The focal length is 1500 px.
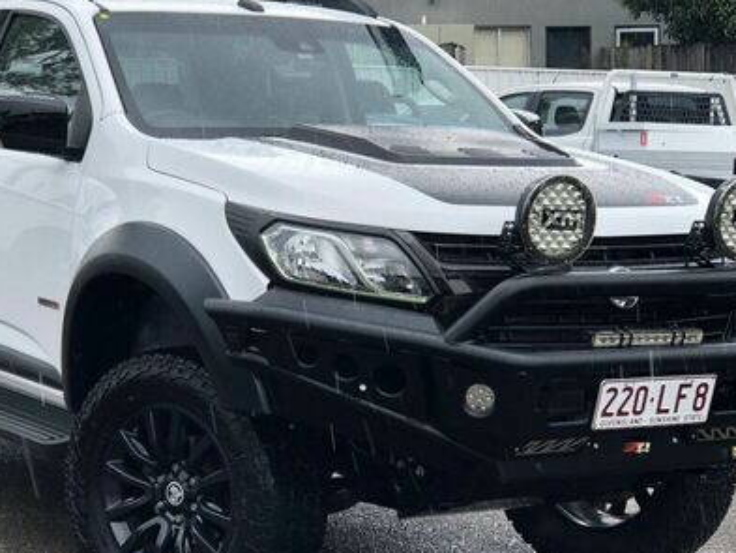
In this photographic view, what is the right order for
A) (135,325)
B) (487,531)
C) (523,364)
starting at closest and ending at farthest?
(523,364), (135,325), (487,531)

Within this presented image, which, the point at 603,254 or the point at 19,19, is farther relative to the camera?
the point at 19,19

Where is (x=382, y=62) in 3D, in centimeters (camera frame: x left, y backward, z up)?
(-6, -574, 82)

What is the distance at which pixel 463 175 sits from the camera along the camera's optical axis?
173 inches

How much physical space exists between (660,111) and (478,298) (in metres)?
11.0

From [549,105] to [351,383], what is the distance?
11278 millimetres

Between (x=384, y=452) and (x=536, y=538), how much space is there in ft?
4.68

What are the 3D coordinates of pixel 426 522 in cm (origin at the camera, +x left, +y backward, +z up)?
(-23, -599, -98)

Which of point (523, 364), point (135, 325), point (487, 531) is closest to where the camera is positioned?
point (523, 364)

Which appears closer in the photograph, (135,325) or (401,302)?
(401,302)

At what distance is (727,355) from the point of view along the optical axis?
4237 mm

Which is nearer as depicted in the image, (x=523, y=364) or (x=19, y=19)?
(x=523, y=364)

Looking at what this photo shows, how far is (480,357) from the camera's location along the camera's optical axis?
3.86 m

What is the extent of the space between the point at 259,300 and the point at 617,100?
34.8ft

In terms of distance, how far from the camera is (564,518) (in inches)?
212

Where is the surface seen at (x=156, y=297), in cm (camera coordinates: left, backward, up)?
(67, -471, -7)

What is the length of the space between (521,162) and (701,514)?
1314mm

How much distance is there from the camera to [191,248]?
440 centimetres

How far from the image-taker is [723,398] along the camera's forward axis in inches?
170

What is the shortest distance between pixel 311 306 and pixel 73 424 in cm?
113

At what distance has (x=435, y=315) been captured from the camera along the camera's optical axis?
4.00 metres

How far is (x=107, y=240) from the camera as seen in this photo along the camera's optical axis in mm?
4667

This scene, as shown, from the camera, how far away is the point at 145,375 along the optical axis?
4455mm
